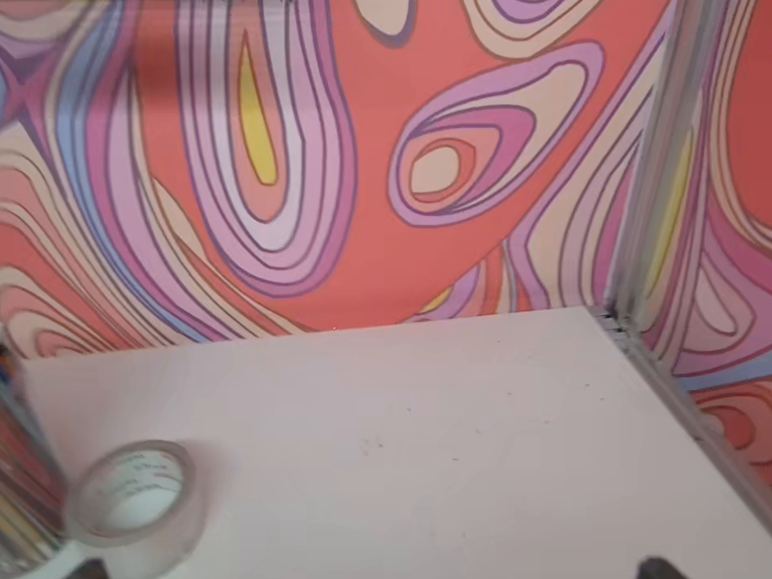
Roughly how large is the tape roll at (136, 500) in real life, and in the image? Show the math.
Physical size ≈ 10.6 cm
Opposite edges: (99, 460), (183, 556)
Size in pixels = sqrt((183 - 99)^2 + (556 - 460)^2) = 128 px
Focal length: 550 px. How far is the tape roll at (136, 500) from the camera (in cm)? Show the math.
Distance from the camera = focal length * physical size / size in pixels = 550 * 10.6 / 128 = 45.5 cm
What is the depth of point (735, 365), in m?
0.56
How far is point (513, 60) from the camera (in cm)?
59.5
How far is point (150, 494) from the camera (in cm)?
47.3
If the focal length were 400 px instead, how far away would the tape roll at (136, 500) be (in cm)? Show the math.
Distance from the camera = focal length * physical size / size in pixels = 400 * 10.6 / 128 = 33.1 cm
